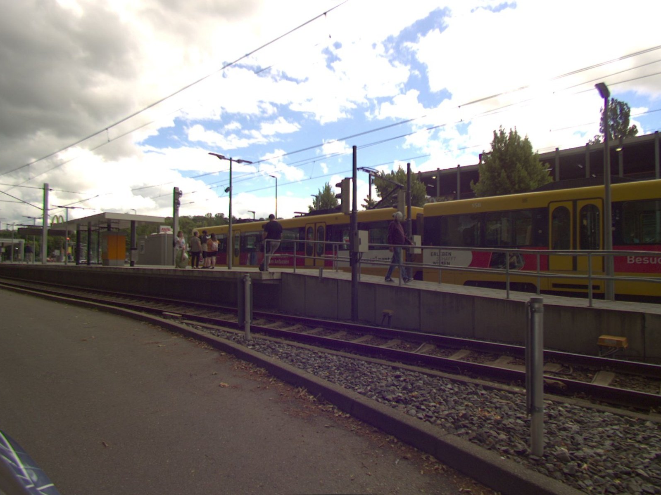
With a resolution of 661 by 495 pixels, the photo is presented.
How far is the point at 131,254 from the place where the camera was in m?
21.8

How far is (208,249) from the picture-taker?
16.1 meters

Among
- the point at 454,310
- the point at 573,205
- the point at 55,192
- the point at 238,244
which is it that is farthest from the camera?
the point at 55,192

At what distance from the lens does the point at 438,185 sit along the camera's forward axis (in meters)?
44.2

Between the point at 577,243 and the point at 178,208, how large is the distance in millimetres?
28290

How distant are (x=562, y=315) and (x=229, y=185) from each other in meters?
12.2

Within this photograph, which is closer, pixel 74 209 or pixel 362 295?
pixel 362 295

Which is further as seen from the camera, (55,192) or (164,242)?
(55,192)

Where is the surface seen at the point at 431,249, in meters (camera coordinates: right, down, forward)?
(2.14, 0.05, 8.73)

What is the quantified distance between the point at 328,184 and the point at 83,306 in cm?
3463

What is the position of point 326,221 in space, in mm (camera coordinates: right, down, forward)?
(-196, -1191, 19195)

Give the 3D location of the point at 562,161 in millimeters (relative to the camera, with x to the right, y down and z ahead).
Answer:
(21302, -7626, 37314)

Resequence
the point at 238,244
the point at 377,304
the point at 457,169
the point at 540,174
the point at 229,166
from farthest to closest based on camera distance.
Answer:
the point at 457,169 > the point at 540,174 > the point at 238,244 > the point at 229,166 > the point at 377,304

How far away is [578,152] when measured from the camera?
35.1 m

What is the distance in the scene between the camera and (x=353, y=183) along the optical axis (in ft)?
32.2

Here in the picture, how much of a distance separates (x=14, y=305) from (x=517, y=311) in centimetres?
1462

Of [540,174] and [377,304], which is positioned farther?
[540,174]

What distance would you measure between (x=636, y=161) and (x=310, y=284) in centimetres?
4112

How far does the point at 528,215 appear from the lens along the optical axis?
1495 cm

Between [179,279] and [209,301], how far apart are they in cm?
134

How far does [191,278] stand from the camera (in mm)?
14077

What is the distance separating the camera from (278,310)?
39.1 ft

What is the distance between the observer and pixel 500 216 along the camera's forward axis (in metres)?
15.7
